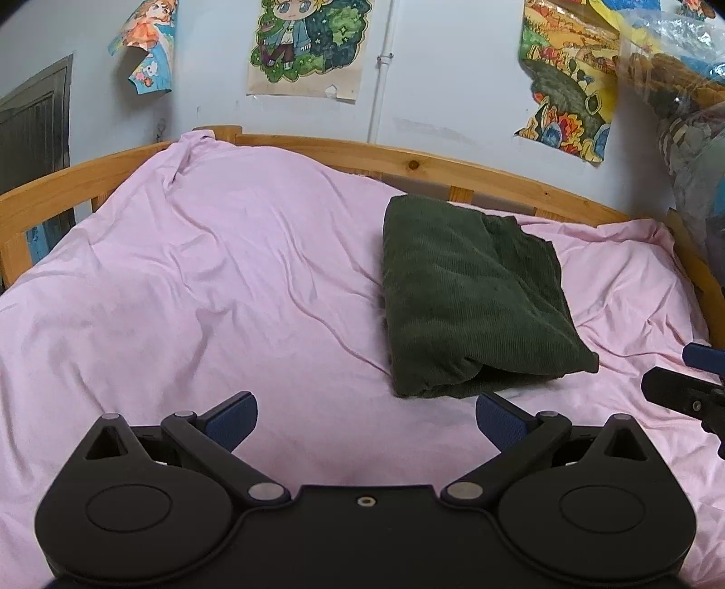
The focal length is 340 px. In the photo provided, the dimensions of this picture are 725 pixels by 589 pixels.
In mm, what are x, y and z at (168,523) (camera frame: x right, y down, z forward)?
(-35, 38, 44)

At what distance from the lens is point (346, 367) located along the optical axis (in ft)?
1.12

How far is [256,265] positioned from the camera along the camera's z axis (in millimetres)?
399

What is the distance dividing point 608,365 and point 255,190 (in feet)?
1.92

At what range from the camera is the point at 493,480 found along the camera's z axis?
0.06 meters

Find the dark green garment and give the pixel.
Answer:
(471, 298)

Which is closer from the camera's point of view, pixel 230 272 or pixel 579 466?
pixel 579 466

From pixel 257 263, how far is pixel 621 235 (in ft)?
2.53

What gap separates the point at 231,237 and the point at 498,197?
1.826 feet

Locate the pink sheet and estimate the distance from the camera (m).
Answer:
[204,295], 0.329 m

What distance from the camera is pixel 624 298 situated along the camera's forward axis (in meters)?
0.47

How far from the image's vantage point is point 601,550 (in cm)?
3.5

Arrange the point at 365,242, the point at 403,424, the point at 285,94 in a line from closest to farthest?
the point at 403,424, the point at 365,242, the point at 285,94

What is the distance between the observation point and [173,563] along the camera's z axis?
0.115 feet

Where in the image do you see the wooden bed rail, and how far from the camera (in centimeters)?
(408,161), 64.9 centimeters

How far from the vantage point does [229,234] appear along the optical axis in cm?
39.7

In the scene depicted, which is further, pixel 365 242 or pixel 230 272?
pixel 365 242

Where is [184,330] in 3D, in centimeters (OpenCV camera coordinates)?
(-17.5, 1.9, 29.2)

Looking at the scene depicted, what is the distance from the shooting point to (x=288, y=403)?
292mm

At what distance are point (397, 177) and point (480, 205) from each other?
19.2 centimetres
